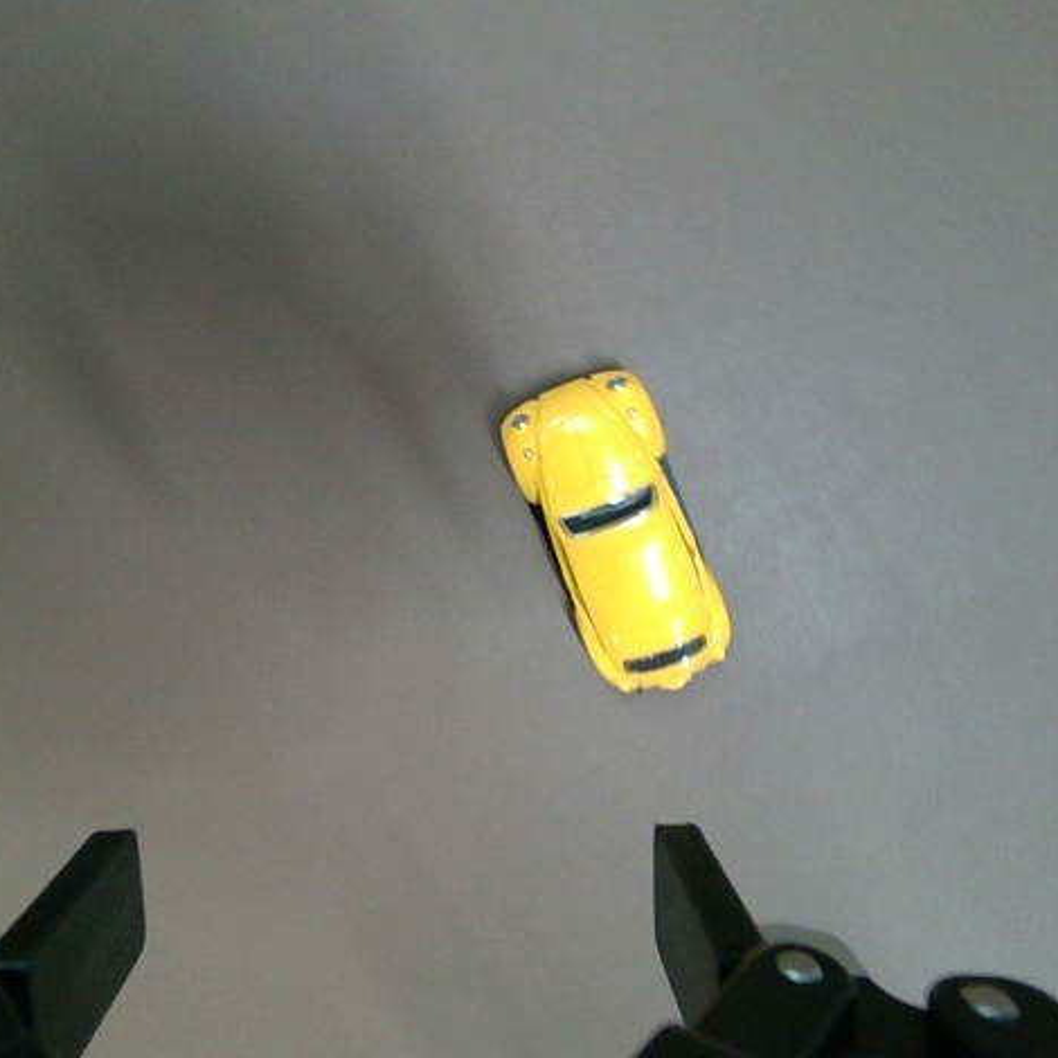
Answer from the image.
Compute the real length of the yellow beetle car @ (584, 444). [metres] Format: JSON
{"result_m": 0.095}
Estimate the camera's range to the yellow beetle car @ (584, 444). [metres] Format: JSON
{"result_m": 0.241}
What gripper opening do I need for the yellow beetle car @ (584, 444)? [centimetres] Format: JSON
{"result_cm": 3.9}
